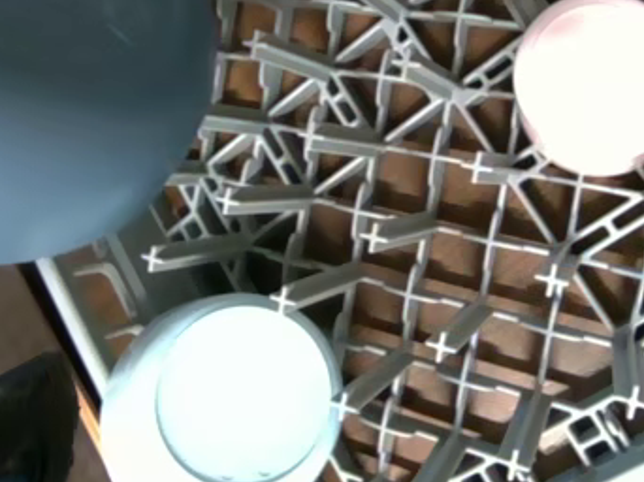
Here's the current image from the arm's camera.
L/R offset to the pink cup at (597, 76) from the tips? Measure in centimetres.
7.0 centimetres to the right

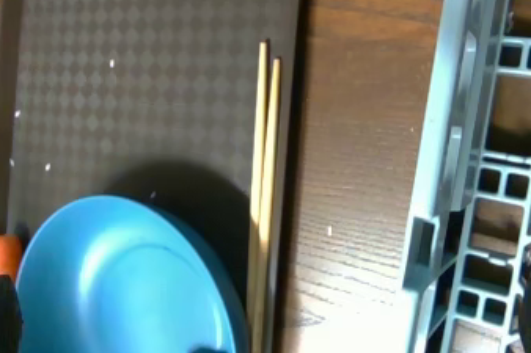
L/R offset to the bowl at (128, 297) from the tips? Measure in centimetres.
11.6 centimetres to the left

